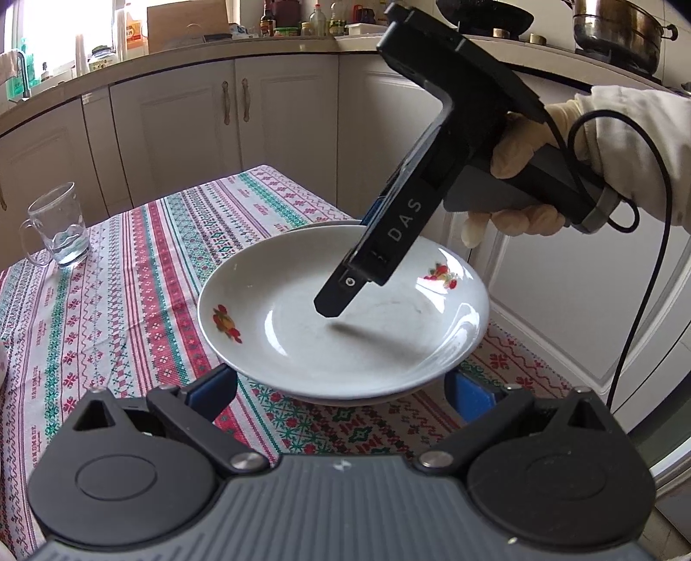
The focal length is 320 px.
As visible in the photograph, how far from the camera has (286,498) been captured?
48 mm

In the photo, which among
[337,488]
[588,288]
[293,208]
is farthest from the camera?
[588,288]

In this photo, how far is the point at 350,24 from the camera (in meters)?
1.00

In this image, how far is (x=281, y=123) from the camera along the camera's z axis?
0.96m

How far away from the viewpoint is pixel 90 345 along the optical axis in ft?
0.74

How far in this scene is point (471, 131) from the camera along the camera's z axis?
0.14m

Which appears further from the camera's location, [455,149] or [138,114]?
[138,114]

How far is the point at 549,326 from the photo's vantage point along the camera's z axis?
68.4 cm

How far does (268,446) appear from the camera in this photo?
17.7 centimetres

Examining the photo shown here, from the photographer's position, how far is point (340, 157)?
1.16 meters

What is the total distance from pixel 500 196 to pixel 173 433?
199 mm

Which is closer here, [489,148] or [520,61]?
[489,148]

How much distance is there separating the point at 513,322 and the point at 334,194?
0.84 meters

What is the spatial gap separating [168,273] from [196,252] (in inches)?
1.67

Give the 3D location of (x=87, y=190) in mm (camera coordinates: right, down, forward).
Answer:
(-751, -296, 696)

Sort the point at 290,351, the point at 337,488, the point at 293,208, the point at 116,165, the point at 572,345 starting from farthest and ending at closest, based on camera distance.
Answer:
the point at 116,165 → the point at 572,345 → the point at 293,208 → the point at 290,351 → the point at 337,488

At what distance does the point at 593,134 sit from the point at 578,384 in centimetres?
74.9

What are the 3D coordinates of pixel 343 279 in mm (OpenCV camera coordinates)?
(1, -6, 184)

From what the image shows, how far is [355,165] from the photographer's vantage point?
1100mm

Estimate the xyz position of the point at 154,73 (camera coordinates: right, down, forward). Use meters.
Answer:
(-0.522, -0.605, 0.627)

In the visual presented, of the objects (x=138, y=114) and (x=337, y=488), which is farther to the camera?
(x=138, y=114)

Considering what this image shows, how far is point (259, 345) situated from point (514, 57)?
2.209ft

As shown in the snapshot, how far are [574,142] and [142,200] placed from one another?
1.04m
